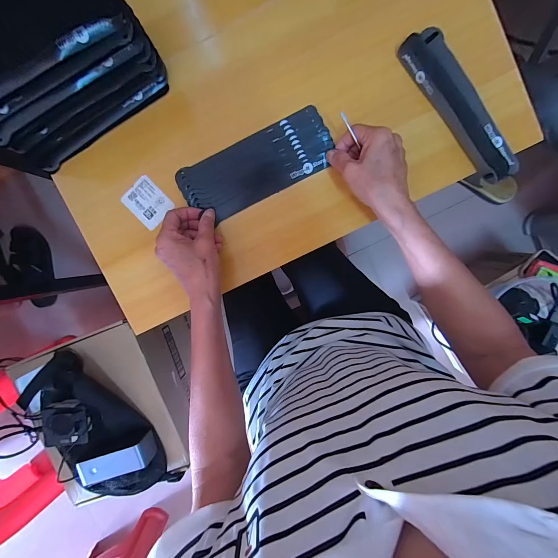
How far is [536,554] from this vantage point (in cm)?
11.4

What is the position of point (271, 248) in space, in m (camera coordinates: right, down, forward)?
(-0.010, -0.040, 0.373)

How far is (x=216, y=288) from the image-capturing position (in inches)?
12.74

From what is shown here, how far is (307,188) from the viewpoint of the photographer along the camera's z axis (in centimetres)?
36.4

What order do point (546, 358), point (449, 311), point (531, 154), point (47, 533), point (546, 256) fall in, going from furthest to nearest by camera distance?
1. point (47, 533)
2. point (531, 154)
3. point (546, 256)
4. point (449, 311)
5. point (546, 358)

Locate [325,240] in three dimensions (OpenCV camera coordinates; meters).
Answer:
(0.062, -0.051, 0.372)

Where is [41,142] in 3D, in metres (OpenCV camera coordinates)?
(-0.284, -0.162, 0.332)

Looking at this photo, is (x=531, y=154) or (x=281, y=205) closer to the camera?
(x=281, y=205)

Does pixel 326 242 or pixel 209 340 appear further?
pixel 326 242

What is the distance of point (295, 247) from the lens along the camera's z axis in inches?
14.72

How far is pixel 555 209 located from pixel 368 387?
0.882 meters

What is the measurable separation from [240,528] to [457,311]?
0.289 m

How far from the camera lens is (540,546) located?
0.374 feet

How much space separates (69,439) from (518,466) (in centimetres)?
66.2

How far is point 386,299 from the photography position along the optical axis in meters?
0.503

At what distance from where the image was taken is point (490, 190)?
2.618 feet

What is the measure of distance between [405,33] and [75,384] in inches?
28.90

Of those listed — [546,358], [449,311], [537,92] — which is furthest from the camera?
[537,92]

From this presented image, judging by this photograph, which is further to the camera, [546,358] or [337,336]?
[337,336]

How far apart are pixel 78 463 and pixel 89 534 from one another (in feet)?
4.228

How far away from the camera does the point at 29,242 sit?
0.868 m

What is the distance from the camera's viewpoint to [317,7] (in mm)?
355

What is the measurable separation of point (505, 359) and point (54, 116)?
1.843 feet
